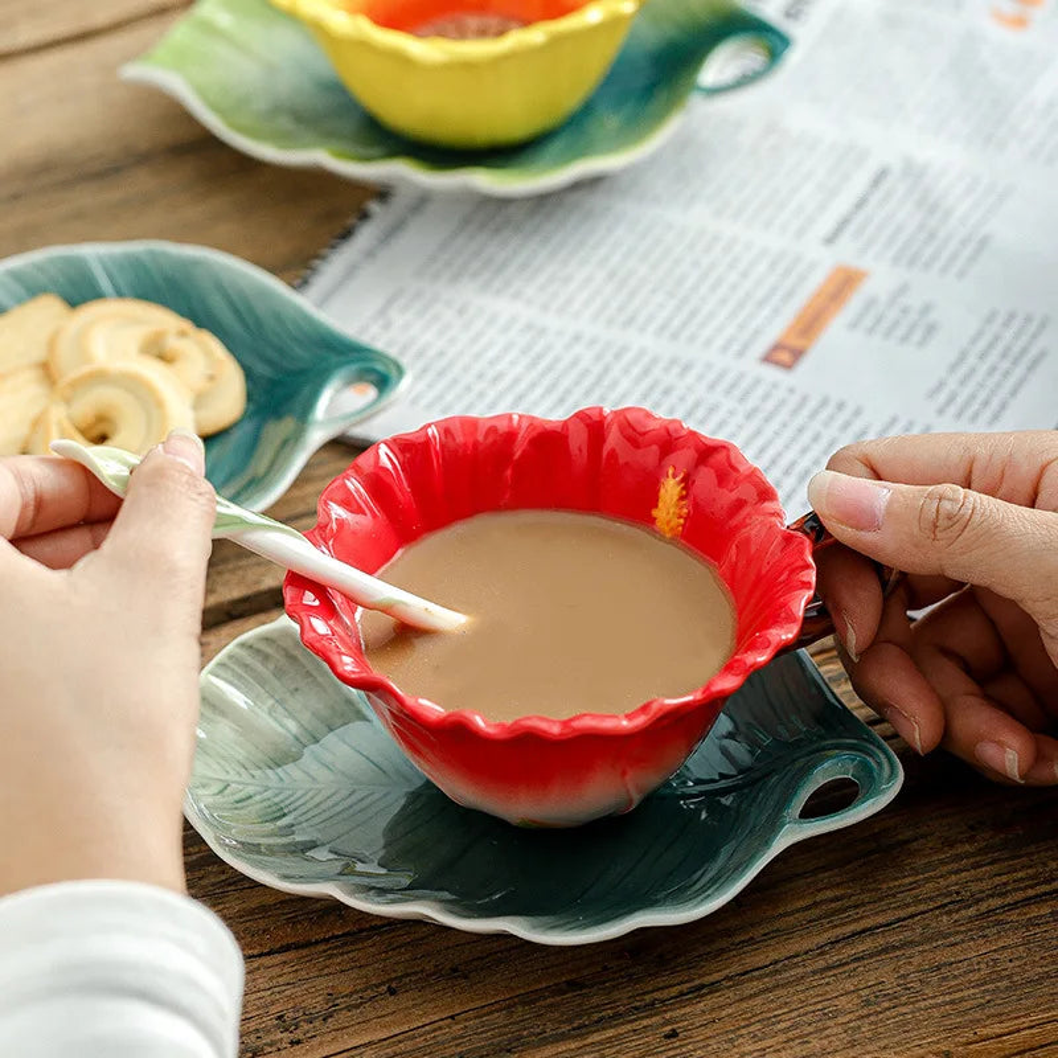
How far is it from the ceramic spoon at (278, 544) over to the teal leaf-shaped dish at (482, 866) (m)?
roughly 0.083 m
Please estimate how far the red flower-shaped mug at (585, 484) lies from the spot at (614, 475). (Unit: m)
roughly 0.008 m
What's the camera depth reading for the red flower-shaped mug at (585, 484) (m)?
roughly 0.523 m
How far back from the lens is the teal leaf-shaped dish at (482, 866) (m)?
roughly 0.489 m
